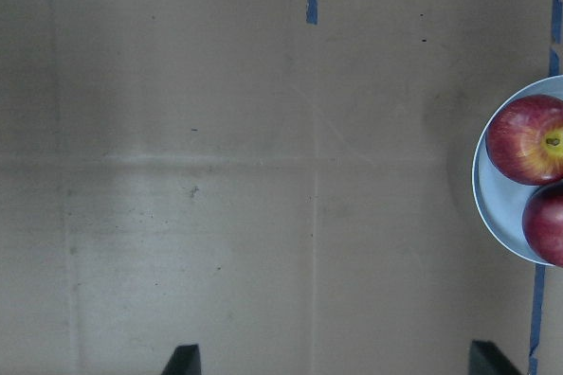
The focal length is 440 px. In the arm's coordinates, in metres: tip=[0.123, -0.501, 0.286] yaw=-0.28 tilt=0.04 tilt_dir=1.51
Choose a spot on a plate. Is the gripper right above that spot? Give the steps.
Plate: pixel (491, 205)
Where the gripper would land: (315, 238)
Error right in the image ≈ 0.172 m
Error up in the image ≈ 0.032 m
Image right, in the arm's axes = (cos(yaw), sin(yaw)) = (cos(-0.28), sin(-0.28)) = (0.961, -0.276)
Image up, in the arm's axes = (-sin(yaw), cos(yaw)) = (0.276, 0.961)
Move = error right · image right + error up · image up = 0.172 · (0.961, -0.276) + 0.032 · (0.276, 0.961) = (0.174, -0.017) m
Target = tip + move = (0.123, -0.501) + (0.174, -0.017) = (0.297, -0.518) m
Length of the move = √(0.174² + (-0.017)²) = 0.175 m
Lined up (within 0.02 m)? 0.175 ≥ 0.02, so no
